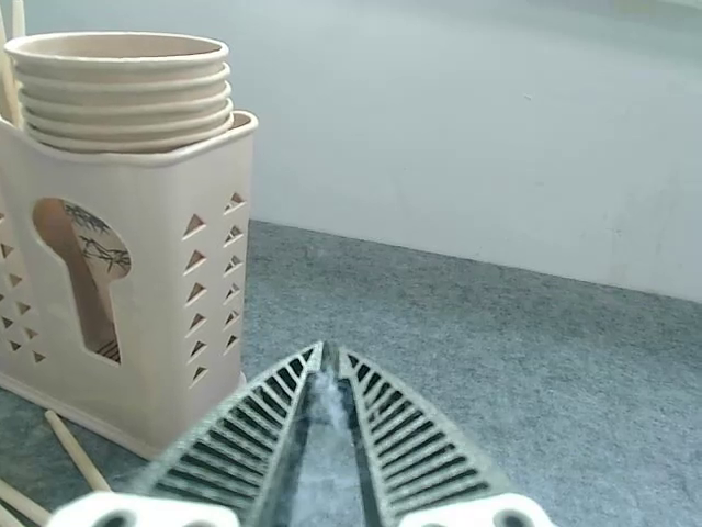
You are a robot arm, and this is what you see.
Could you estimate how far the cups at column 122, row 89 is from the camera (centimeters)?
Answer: approx. 15.7 cm
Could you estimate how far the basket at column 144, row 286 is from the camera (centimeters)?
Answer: approx. 19.2 cm
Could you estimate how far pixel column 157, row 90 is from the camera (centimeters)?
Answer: approx. 16.2 cm
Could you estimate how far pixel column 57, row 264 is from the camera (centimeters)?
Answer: approx. 20.2 cm
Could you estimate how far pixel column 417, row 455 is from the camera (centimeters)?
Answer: approx. 9.3 cm
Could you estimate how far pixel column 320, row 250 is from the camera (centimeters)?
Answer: approx. 45.1 cm
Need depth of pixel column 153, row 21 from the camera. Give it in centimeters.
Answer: approx. 41.3 cm
